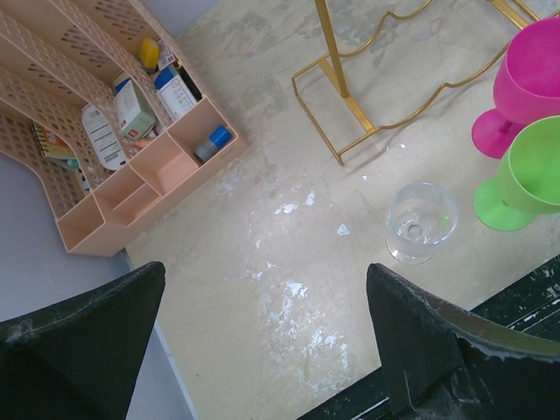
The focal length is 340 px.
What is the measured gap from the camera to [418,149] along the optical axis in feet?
1.616

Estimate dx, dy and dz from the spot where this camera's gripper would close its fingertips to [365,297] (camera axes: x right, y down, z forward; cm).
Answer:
(12.1, 9.3, 32.6)

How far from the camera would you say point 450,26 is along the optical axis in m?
0.515

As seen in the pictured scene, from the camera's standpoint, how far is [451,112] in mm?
489

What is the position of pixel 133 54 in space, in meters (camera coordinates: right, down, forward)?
(-0.299, -0.314, 0.668)

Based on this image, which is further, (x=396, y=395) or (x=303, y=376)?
(x=303, y=376)

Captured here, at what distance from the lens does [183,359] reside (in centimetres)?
53.8

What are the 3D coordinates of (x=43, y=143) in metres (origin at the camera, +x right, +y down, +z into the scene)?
(-0.448, -0.130, 0.626)

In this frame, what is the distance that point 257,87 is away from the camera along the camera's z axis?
1.965 feet

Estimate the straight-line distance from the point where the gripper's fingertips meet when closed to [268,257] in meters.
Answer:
0.383

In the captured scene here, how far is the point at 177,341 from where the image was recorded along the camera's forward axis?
1.794 ft

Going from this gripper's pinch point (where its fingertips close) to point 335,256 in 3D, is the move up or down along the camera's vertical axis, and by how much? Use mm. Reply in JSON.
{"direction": "down", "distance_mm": 39}

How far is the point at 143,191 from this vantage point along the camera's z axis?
56.3cm

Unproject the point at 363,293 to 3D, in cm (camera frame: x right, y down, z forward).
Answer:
(11.1, 11.3, 47.6)

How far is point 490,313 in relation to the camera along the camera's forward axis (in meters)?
0.425

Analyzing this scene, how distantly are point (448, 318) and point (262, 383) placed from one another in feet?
1.539

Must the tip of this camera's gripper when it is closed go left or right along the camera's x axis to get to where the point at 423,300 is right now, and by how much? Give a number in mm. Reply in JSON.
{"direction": "right", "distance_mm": 49}

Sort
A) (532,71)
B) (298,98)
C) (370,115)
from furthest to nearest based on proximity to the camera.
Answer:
(298,98), (370,115), (532,71)

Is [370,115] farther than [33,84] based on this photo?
No

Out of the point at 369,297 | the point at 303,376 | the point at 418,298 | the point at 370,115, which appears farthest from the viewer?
the point at 370,115

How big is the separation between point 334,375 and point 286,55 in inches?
20.47

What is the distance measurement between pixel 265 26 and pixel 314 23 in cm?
9.3

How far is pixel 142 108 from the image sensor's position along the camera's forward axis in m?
0.579

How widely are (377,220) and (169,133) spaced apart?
34.1 cm

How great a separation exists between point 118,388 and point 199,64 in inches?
25.68

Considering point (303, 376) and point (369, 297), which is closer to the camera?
point (369, 297)

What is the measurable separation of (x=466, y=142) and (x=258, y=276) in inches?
14.18
